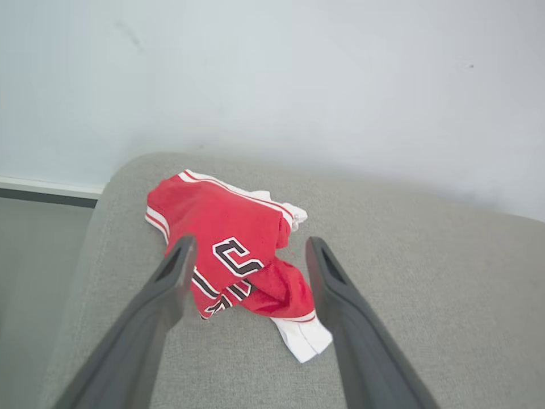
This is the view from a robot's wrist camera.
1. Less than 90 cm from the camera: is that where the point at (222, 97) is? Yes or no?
Yes
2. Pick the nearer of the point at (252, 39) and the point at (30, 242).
The point at (252, 39)
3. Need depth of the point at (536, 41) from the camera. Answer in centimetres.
~39.7 cm
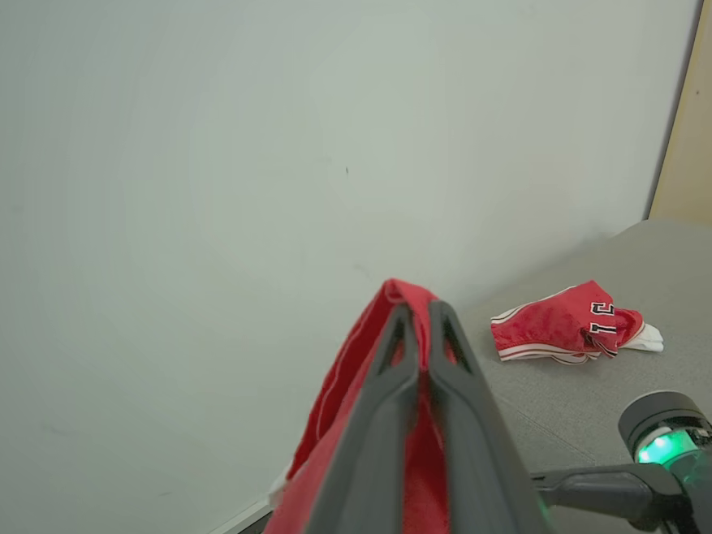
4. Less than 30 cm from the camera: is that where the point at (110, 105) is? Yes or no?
No
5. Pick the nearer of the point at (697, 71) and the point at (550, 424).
The point at (550, 424)
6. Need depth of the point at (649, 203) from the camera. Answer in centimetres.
~149.1 cm
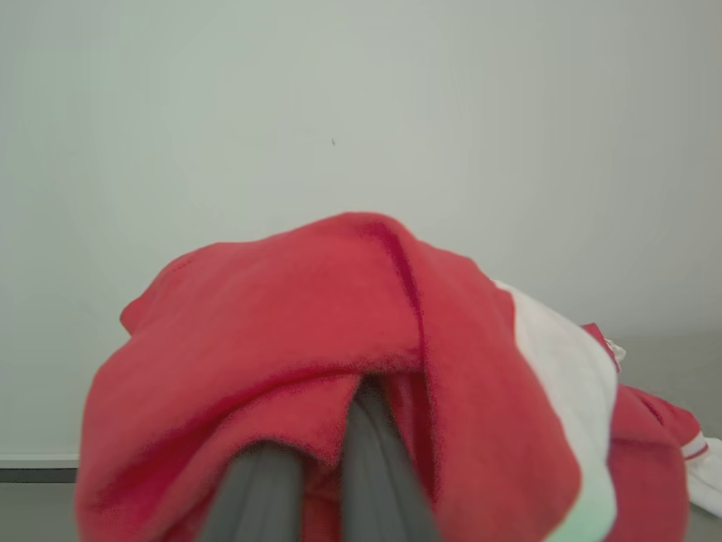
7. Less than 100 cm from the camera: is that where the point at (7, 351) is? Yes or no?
Yes
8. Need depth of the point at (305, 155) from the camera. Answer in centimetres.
~56.2 cm
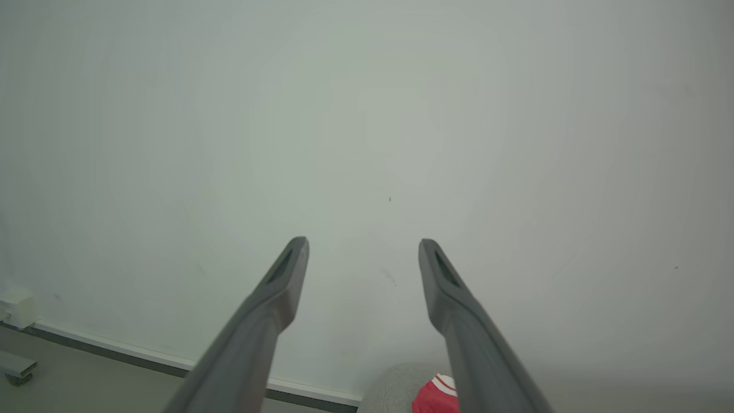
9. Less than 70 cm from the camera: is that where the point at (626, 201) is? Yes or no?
Yes
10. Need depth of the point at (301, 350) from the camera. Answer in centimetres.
~67.2 cm
